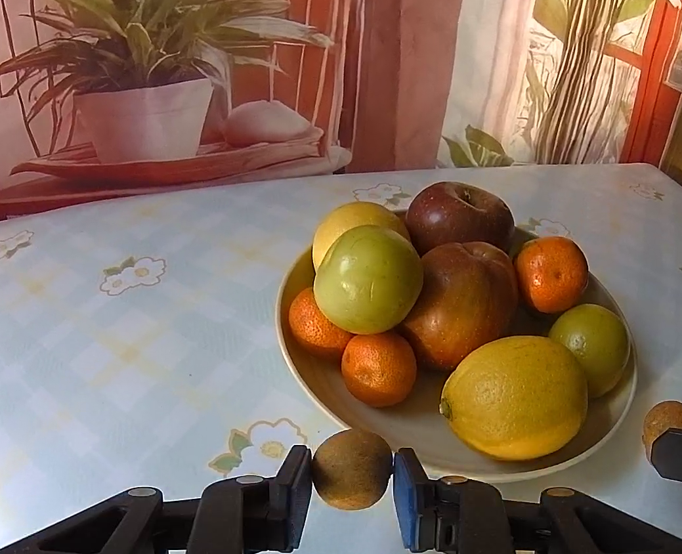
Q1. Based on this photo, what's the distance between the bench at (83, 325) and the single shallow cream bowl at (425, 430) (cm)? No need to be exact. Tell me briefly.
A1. I get 21 cm.

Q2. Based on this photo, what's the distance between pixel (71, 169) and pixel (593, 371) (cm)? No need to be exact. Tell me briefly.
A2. I get 49 cm.

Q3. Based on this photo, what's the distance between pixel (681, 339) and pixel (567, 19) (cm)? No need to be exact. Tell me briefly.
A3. I get 37 cm.

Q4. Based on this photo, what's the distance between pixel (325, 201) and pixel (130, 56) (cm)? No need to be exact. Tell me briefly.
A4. I get 23 cm.

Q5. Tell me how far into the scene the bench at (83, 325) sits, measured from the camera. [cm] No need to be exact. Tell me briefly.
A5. Roughly 27 cm from the viewpoint.

